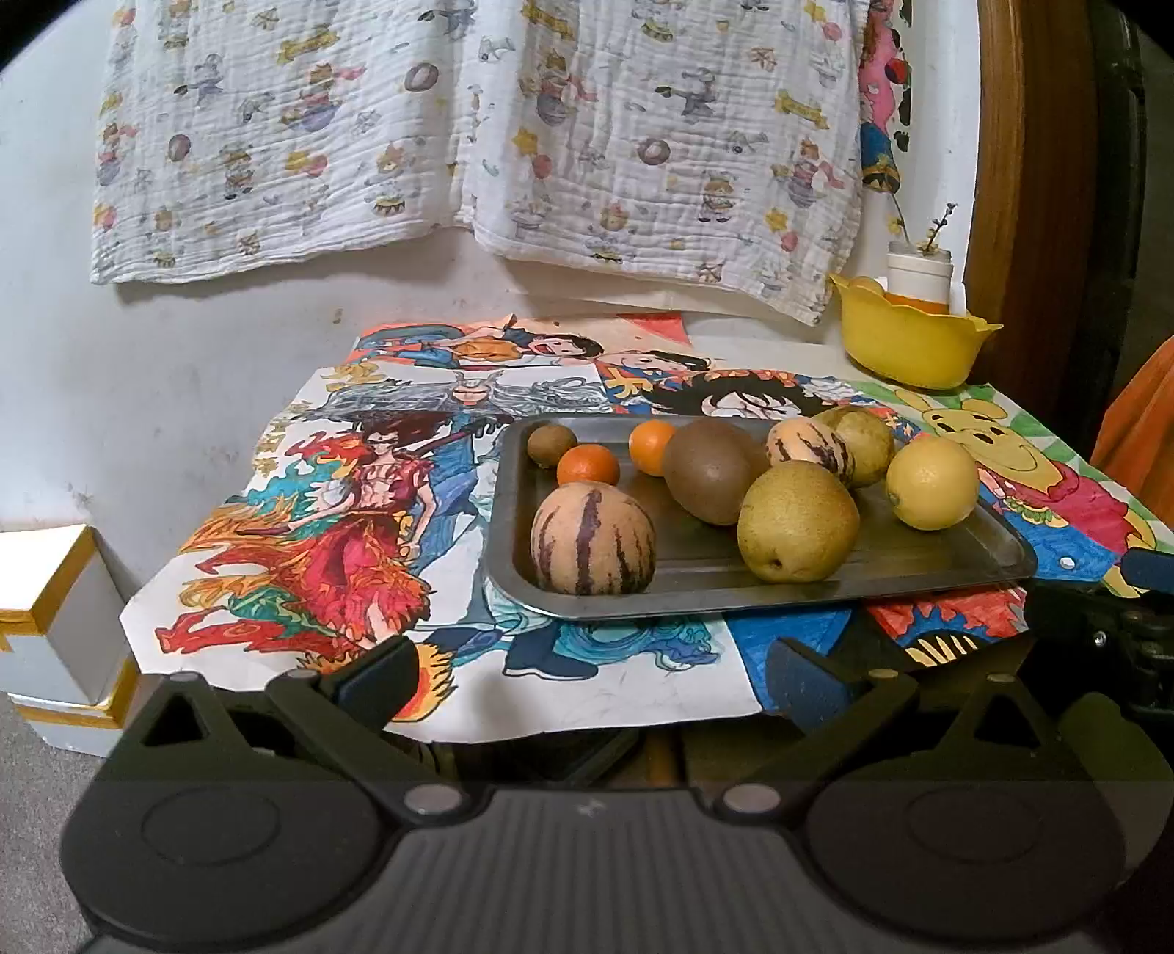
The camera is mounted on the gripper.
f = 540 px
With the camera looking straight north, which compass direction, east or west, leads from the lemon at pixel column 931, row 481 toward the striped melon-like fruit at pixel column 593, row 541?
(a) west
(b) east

a

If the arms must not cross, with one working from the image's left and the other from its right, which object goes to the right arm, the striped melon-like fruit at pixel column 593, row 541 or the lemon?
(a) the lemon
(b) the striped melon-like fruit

a

